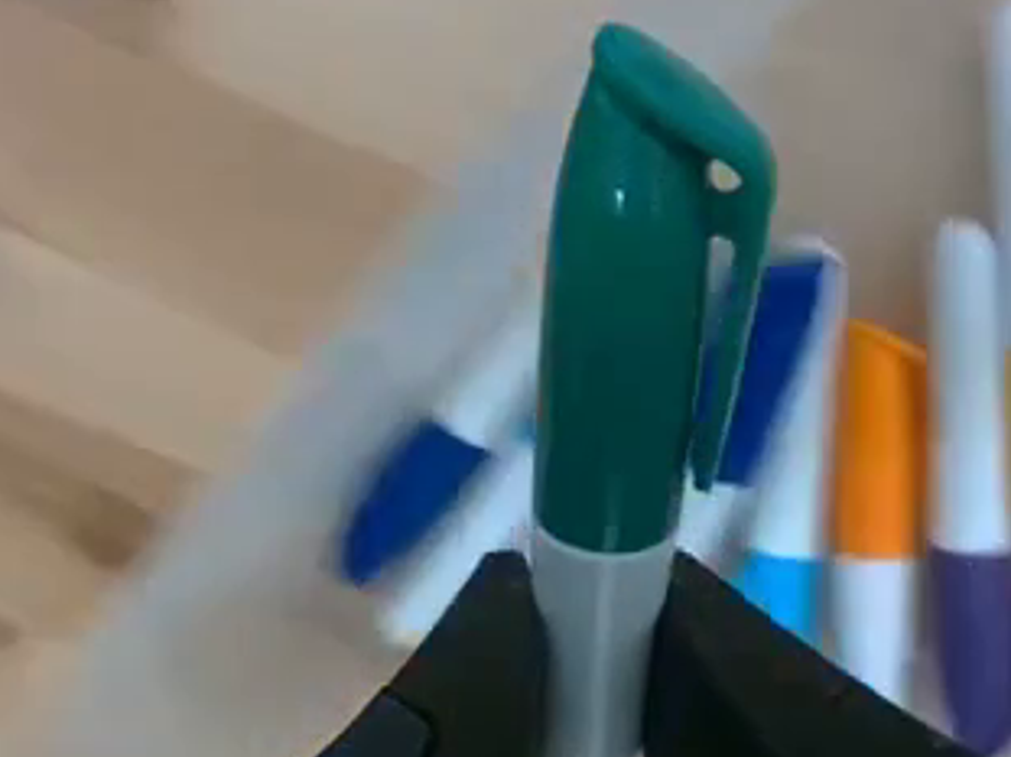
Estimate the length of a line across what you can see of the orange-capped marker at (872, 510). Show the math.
True span ≈ 1.4 cm
Endpoints: (833, 509), (921, 513)
Apparent span = √((921 − 833)² + (513 − 509)²) = 88 px
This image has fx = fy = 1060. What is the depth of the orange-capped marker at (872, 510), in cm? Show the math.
Depth = focal length × true span / apparent span = 1060 × 1.4 / 88 = 16.9 cm
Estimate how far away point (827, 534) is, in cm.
17.4
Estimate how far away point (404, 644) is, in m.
0.204
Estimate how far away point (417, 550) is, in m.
0.196
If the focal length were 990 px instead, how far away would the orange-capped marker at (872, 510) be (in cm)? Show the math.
Depth = focal length × true span / apparent span = 990 × 1.4 / 88 = 15.8 cm
